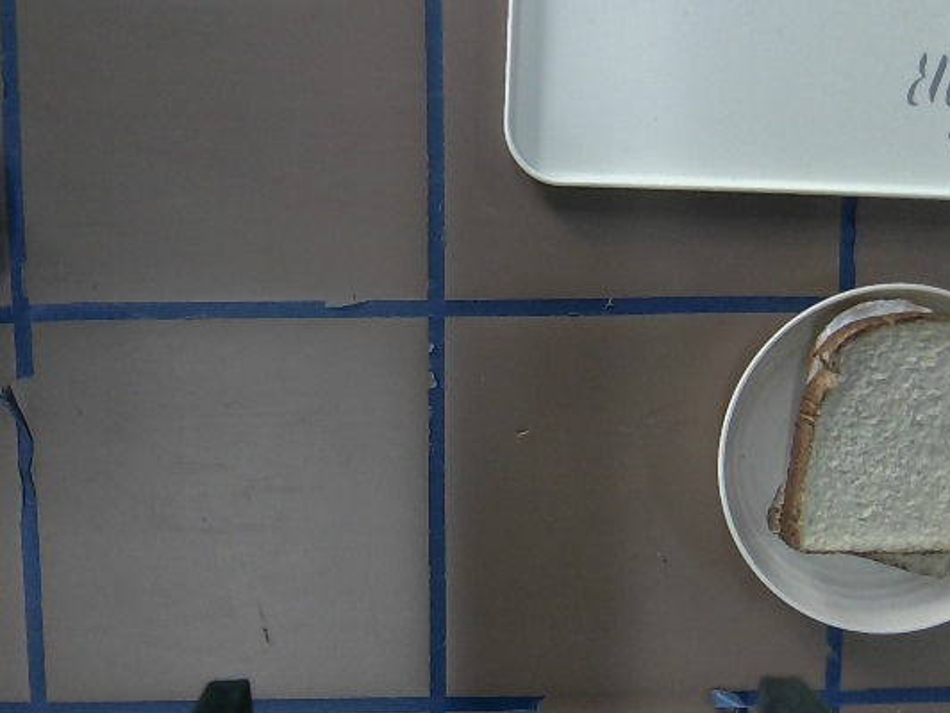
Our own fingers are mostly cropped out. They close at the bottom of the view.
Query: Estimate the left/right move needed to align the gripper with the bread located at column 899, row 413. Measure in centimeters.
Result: Right: 23.5 centimeters
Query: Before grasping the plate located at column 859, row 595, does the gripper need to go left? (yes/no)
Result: No
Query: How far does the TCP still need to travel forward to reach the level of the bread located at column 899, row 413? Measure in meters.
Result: About 0.289 meters
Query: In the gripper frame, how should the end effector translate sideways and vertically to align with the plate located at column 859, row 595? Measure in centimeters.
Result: Right: 23.5 centimeters, then down: 9.1 centimeters
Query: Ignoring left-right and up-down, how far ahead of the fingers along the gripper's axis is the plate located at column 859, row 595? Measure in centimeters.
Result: About 31.8 centimeters
